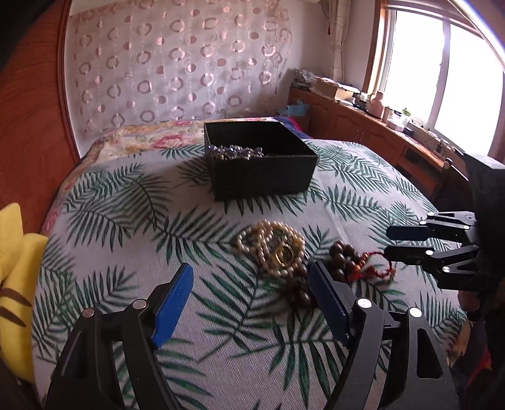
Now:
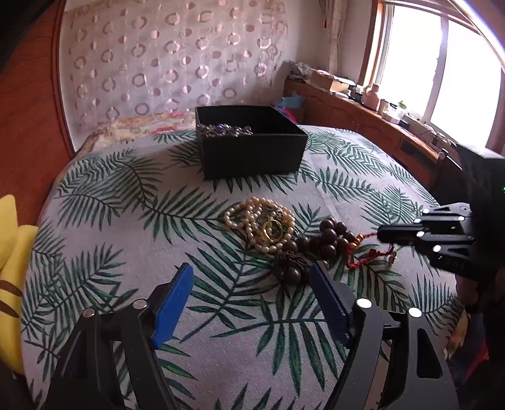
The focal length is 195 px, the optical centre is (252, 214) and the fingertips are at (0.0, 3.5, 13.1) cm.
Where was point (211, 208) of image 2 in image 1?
[223, 231]
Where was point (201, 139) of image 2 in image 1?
[213, 161]
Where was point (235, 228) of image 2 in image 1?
[247, 253]
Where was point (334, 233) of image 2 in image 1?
[342, 257]
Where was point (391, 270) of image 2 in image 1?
[396, 289]
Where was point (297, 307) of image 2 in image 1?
[306, 329]
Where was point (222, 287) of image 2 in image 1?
[236, 311]
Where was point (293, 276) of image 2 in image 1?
[303, 300]
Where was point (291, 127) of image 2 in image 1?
[301, 147]
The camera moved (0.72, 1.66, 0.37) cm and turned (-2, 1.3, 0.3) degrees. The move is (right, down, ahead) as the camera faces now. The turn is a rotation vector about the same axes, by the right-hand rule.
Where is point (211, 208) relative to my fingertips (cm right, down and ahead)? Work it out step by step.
Same point in image 1: (223, 231)
Lens distortion: small
Corrected for the turn = (223, 231) rotated by (2, -1.3, -0.3) degrees = (219, 224)
Disparity in y = 224 - 208 = 16 px
Pixels from centre = 224 - 214 = 10 px
Depth = (focal length × move down - pixels from centre × move ahead) / disparity = (195 × 1.66 - 10 × 0.37) / 16 = (323.7 - 3.7) / 16 = 320 / 16 = 20.0 cm
Right of the camera = (x - centre x) × depth / focal length = (211 - 252) × 20.0 / 195 = -4.2 cm
Down from the camera = (y - centre y) × depth / focal length = (208 - 214) × 20.0 / 195 = -0.6 cm
Offset = (right, down, depth) - fingertips = (-4.2, -0.6, 20.0) - (0.0, 3.5, 13.1) = (-4.2, -4.1, 6.9) cm
Between the fingers? no
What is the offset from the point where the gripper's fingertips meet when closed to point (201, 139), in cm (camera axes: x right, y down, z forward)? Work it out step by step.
Same point in image 1: (213, 161)
Lens distortion: too large to triangulate
Estimated depth ≈ 18.8 cm
Right of the camera ≈ -5.3 cm
Down from the camera ≈ -7.9 cm
Offset = (right, down, depth) - fingertips = (-5.3, -7.9, 18.8) - (0.0, 3.5, 13.1) = (-5.3, -11.4, 5.7) cm
Between the fingers? no
